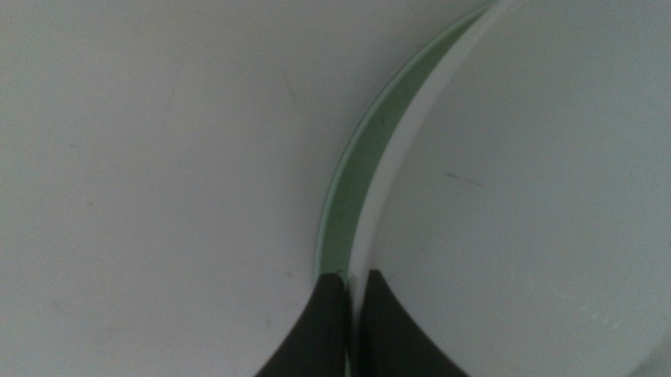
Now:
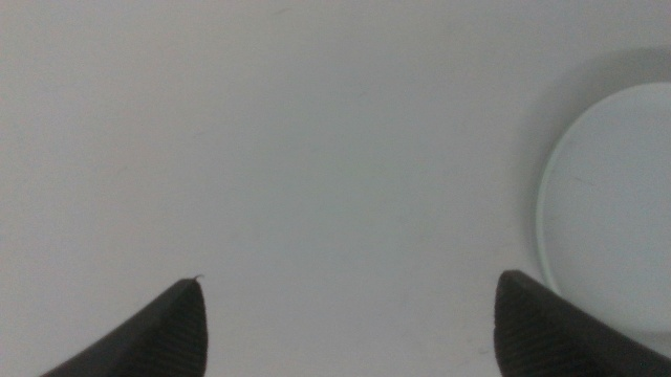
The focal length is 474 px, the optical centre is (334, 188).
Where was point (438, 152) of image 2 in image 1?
[135, 165]
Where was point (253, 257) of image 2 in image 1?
out of view
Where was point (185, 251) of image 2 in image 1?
out of view
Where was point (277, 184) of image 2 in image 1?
out of view
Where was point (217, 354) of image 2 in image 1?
out of view
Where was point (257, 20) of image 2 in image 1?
out of view
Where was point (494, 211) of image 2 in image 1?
[275, 266]
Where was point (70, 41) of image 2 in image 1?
out of view
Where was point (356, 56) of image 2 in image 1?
out of view
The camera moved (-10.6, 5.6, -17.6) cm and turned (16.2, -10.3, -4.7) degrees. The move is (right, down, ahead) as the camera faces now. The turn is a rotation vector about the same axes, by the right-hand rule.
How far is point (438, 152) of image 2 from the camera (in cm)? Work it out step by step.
Same point in image 1: (135, 165)
Lens distortion: small
Without the rotation = (135, 165) rotated by (-16.2, 10.3, 4.7) degrees = (223, 286)
Shift in x = 223 − 438 = -215 px
Pixels from centre = 223 − 334 = -111 px
Depth = (focal length × move right − pixels from centre × move ahead) / shift = (474 × (-10.6) − (-111) × (-17.6)) / (-215) = (-5024.4 − 1953.6) / (-215) = -6978 / (-215) = 32.5 cm
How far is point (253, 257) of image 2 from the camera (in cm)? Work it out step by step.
Same point in image 1: out of view, so can't triangulate
Estimated depth ≈ 31.2 cm
